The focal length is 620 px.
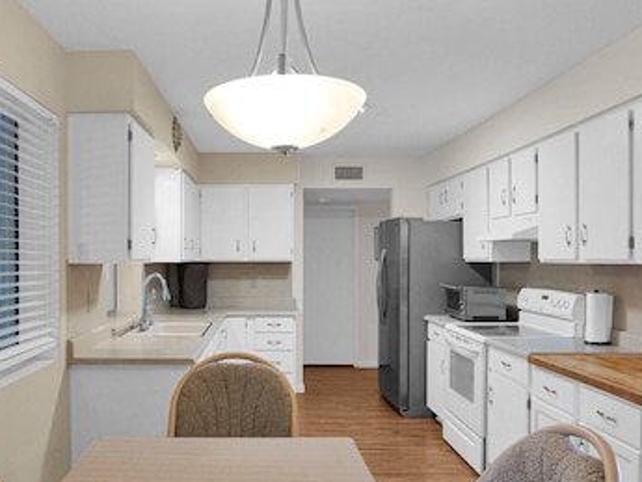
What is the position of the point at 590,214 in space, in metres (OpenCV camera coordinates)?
(1.34, -0.13, 3.32)

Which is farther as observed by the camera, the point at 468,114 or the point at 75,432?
the point at 468,114

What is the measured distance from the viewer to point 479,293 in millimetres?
4764

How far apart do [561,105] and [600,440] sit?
8.52ft

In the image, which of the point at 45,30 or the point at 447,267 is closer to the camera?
the point at 45,30

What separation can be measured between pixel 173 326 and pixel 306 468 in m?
2.88

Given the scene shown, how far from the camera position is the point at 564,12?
8.93 feet

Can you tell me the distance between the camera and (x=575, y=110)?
3464 mm

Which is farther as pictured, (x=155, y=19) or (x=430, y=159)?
(x=430, y=159)

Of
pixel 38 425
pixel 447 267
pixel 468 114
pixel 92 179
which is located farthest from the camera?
pixel 447 267

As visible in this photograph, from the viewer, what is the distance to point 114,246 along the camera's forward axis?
2933 millimetres

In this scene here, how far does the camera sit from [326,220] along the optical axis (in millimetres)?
7679

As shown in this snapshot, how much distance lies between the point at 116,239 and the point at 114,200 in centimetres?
19

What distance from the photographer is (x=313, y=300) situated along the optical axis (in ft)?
24.9

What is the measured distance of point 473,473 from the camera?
3.94 m

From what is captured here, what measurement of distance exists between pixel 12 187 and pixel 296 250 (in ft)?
12.0

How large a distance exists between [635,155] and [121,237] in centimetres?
239

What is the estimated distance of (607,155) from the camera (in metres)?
3.18

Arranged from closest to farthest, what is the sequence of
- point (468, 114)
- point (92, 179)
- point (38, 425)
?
point (38, 425) → point (92, 179) → point (468, 114)

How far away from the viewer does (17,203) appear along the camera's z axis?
8.47 feet

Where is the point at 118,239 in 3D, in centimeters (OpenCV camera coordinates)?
(-100, -1, 293)

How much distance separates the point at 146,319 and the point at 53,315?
1505 mm

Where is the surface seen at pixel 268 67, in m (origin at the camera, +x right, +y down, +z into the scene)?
(-0.27, -0.87, 3.15)
